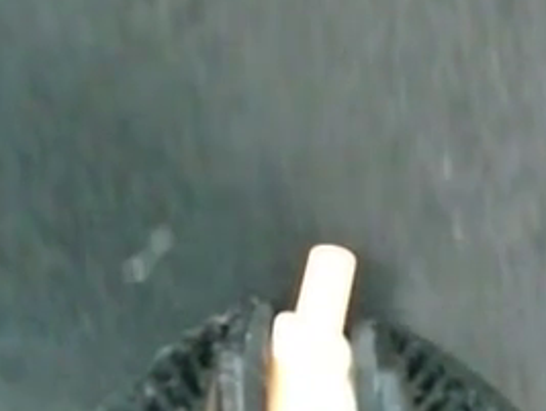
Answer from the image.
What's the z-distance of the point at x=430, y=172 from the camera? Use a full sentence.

The z-distance from the camera to the point at x=430, y=172 is 132mm.

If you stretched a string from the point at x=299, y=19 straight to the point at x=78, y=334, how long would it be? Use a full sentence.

Going straight from the point at x=299, y=19 to the point at x=78, y=334 covers 65mm.

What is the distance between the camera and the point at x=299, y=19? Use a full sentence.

From where the picture was taken, the point at x=299, y=19 is about 127mm away.

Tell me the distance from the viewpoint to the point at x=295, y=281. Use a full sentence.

The camera sees the point at x=295, y=281 at a depth of 144mm.

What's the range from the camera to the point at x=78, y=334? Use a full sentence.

From the lens, the point at x=78, y=334 is about 156mm away.

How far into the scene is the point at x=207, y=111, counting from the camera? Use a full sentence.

The estimated depth of the point at x=207, y=111 from the camera is 135mm.

